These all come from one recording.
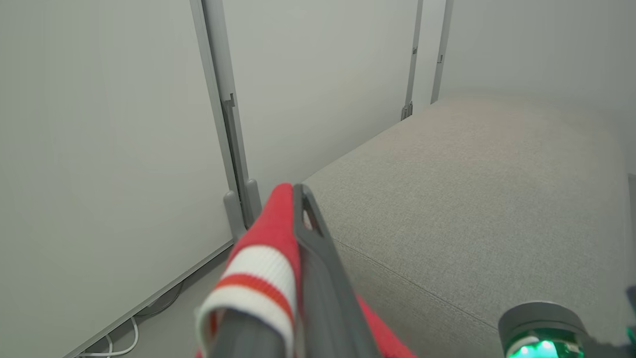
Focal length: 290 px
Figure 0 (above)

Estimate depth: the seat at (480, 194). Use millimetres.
514
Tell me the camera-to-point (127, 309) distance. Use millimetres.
647
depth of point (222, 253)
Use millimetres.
913
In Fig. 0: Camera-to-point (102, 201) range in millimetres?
538
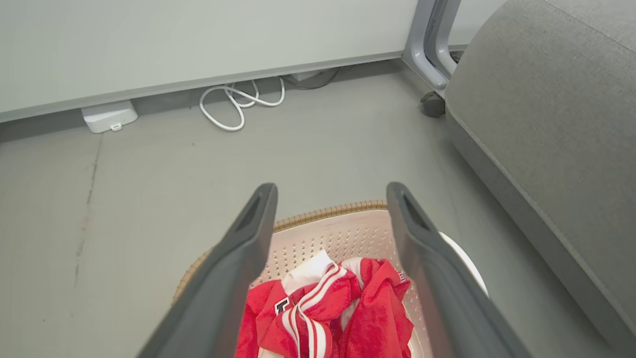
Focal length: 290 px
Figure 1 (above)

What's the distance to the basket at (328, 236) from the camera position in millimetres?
376
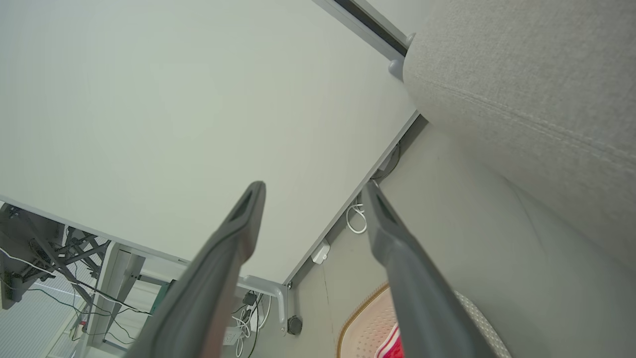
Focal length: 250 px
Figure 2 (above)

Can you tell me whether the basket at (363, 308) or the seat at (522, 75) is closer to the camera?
seat
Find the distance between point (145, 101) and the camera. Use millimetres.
644
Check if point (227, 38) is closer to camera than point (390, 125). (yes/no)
yes
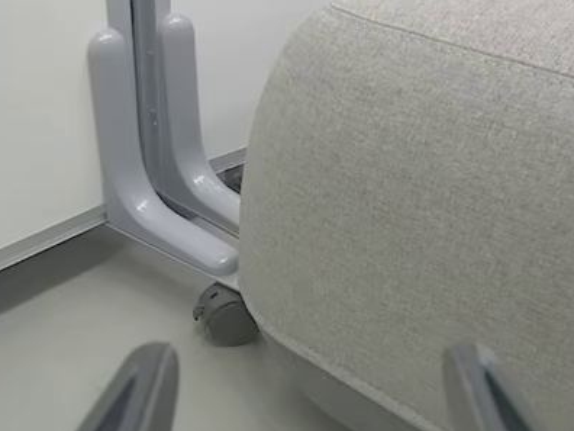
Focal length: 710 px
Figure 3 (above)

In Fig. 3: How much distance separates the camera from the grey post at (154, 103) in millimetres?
726
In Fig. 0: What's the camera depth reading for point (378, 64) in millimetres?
1216
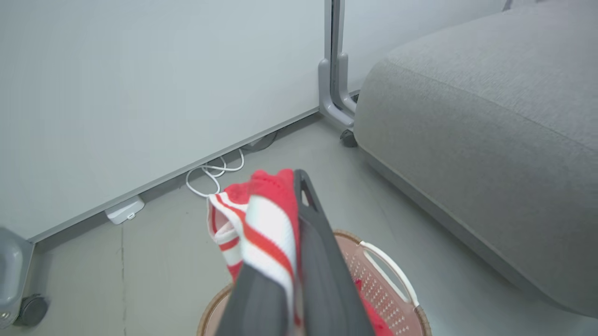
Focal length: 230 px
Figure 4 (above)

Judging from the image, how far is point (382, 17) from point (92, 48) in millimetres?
802
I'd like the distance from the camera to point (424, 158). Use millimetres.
437
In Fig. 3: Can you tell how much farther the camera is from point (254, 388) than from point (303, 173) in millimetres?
185
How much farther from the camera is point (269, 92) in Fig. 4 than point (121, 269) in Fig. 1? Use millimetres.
228
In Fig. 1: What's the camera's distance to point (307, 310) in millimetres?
307
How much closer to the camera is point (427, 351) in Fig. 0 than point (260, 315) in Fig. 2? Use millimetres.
904
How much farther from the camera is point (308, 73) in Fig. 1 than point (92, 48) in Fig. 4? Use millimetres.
324
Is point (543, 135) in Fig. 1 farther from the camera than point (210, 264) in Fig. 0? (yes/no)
no
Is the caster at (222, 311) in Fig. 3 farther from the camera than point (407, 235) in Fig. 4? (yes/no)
yes
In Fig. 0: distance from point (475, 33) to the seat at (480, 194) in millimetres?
1098
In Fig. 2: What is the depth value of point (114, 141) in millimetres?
681
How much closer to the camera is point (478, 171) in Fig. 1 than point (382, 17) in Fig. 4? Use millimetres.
245
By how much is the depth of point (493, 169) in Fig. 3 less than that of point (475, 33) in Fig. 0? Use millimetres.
939
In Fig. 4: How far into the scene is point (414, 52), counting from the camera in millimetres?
455
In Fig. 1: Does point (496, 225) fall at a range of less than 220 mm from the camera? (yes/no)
no
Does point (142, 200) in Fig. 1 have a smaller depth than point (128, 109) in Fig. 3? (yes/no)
yes
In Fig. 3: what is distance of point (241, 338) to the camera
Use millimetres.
662
